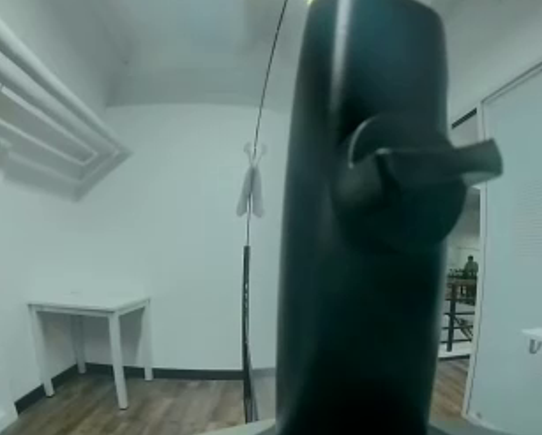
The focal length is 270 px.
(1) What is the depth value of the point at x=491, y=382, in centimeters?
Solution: 108.8
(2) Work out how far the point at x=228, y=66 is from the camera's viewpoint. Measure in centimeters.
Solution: 279.9
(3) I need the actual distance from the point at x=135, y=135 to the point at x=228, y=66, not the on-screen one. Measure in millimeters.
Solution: 1127
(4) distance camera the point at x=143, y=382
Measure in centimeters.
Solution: 213.4
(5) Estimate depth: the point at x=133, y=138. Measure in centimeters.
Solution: 263.9
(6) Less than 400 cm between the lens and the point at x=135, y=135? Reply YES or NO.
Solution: YES
